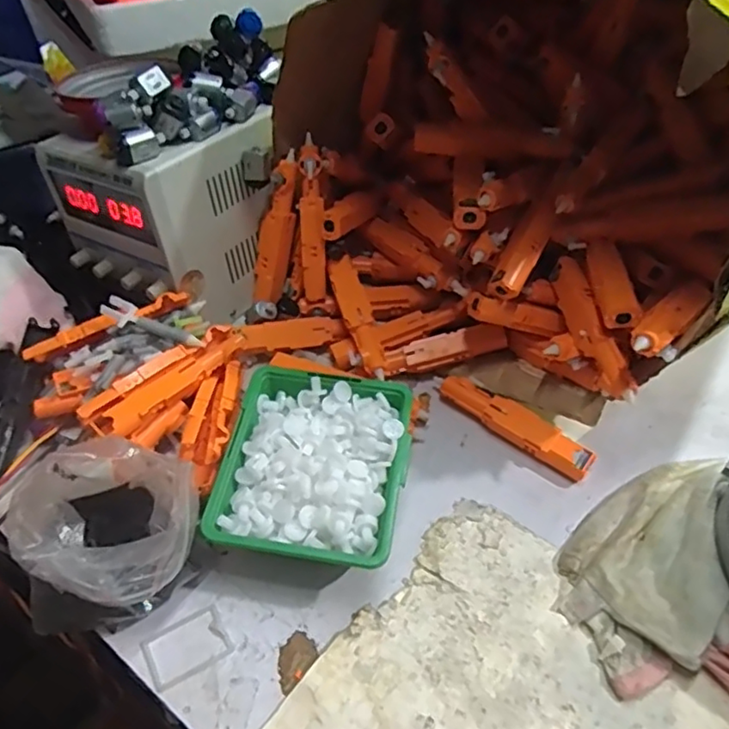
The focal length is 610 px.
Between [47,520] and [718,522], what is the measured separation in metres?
0.397

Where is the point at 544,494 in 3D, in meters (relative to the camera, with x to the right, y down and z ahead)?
(0.125, 0.090, 0.426)

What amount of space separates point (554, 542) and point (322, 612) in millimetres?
155

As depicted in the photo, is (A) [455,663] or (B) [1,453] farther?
(B) [1,453]

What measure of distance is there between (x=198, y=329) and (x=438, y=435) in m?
0.193

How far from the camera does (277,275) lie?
0.507 meters

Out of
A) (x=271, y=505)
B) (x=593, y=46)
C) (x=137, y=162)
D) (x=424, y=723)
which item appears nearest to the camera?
(x=424, y=723)

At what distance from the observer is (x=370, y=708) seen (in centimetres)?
33.2

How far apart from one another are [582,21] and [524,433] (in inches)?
12.60

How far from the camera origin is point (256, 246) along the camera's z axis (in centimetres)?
50.1

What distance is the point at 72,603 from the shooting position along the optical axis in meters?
0.344

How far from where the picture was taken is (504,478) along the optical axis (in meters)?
0.434

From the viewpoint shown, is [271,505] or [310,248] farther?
[310,248]

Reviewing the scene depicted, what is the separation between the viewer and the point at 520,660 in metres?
0.350

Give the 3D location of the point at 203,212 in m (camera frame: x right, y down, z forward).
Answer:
(-0.117, -0.111, 0.448)

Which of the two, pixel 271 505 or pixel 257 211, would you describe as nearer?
pixel 271 505

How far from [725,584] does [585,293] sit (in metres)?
0.197

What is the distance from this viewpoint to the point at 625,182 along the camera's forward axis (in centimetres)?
44.6

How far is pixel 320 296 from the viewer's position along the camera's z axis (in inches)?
20.07

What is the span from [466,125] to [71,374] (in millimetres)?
343

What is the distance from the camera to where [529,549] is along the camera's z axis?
397 mm

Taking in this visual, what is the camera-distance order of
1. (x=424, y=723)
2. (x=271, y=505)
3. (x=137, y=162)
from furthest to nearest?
(x=137, y=162)
(x=271, y=505)
(x=424, y=723)

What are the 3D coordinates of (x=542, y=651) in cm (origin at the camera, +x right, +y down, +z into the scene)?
(10.2, 16.5, 35.4)
